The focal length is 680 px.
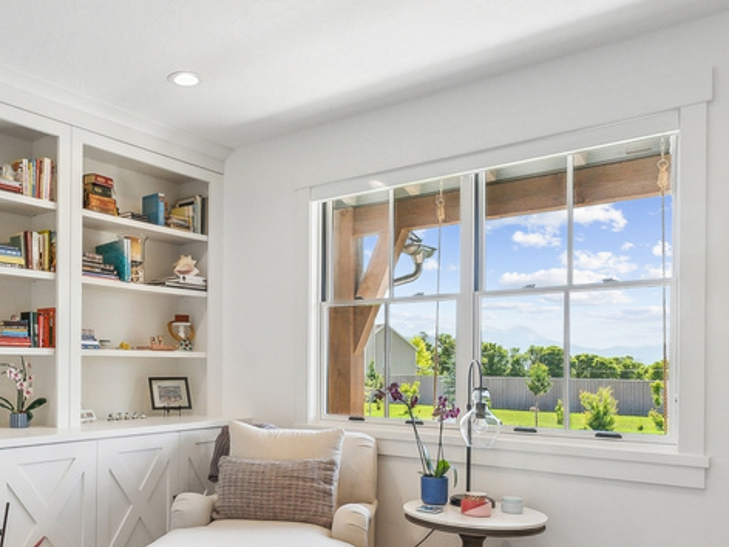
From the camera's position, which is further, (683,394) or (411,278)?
(411,278)

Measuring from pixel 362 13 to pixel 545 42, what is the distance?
2.82 ft

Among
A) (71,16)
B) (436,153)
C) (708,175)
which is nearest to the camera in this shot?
(71,16)

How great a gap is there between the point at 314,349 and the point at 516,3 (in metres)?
1.94

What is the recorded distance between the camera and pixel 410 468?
139 inches

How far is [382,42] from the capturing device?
3137mm

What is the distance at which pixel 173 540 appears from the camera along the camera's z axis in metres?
2.46

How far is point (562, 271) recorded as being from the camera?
11.4ft

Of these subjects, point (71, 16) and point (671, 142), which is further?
point (671, 142)

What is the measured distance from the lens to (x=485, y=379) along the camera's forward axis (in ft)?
11.6

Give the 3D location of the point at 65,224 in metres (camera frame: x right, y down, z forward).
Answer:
(-1.50, -0.26, 3.28)

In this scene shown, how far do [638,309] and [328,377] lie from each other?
1567 mm

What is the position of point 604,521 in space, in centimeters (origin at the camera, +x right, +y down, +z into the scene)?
(98, 106, 311)

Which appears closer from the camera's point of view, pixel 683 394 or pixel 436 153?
pixel 683 394

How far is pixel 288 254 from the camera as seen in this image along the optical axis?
4073mm

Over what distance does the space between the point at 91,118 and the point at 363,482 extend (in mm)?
2324

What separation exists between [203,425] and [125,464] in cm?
59

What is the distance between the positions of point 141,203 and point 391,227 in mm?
1562

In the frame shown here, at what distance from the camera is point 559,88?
3.46m

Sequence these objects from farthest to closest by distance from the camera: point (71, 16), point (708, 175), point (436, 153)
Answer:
point (436, 153)
point (708, 175)
point (71, 16)

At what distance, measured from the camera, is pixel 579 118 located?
340 centimetres

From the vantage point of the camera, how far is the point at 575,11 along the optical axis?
3055 mm

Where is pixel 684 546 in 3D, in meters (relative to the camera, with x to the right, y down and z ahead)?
(1.22, 1.09, 2.97)
